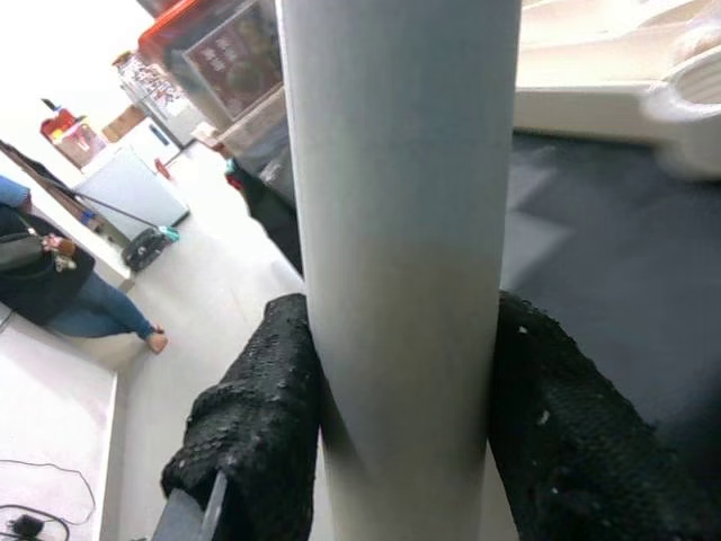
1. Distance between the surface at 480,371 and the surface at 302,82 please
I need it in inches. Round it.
Around 2 inches, point to point.
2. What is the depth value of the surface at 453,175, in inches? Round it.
Around 2 inches.
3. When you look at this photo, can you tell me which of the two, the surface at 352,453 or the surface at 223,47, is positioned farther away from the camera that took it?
The surface at 223,47 is more distant.
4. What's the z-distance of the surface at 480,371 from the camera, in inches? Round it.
About 3 inches.
